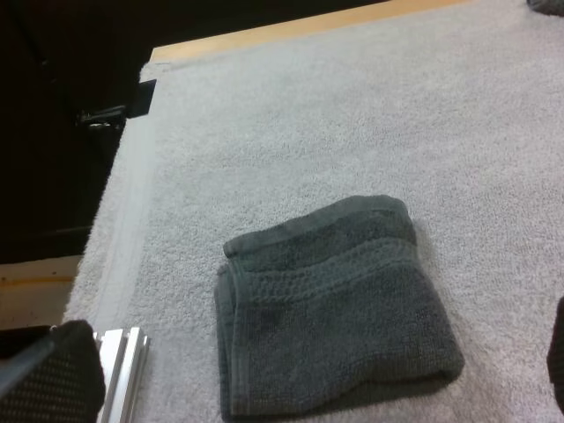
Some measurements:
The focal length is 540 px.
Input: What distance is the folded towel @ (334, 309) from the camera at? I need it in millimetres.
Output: 336mm
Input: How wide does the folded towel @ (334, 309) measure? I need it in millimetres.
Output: 142mm
